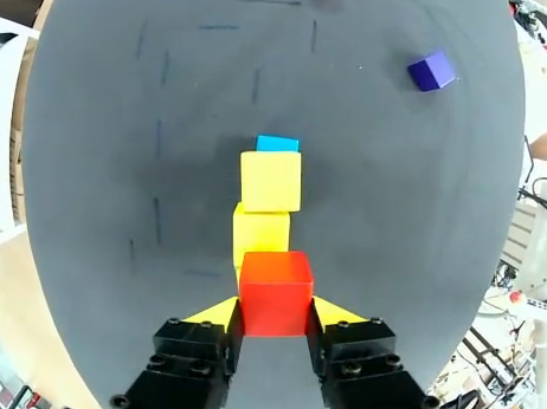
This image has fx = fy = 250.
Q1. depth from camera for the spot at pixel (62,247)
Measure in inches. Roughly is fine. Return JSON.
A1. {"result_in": 9}

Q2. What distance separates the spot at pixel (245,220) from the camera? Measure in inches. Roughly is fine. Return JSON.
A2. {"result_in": 5}

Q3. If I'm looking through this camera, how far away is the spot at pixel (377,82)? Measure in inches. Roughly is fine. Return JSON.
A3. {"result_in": 8}

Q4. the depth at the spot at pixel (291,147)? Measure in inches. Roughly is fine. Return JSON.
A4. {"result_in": 8}

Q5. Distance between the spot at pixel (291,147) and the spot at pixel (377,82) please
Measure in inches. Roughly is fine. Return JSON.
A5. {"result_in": 4}

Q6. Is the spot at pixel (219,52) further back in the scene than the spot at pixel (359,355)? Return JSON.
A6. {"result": true}

